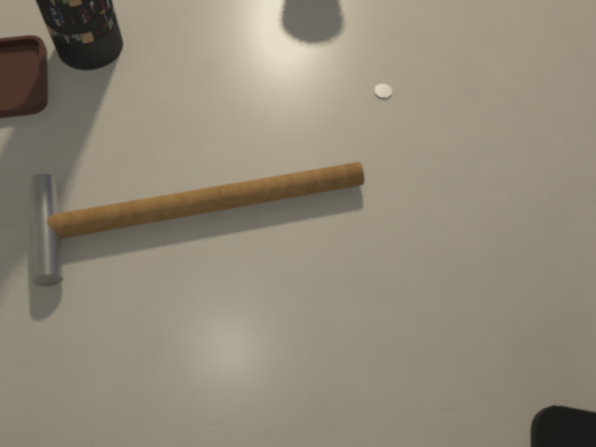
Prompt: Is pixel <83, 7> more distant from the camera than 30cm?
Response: Yes.

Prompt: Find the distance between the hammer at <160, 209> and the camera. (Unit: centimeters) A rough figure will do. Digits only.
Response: 60

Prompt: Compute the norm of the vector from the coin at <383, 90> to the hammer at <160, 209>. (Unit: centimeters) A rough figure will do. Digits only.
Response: 29

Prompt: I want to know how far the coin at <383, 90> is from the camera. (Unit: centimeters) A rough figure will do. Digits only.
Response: 71

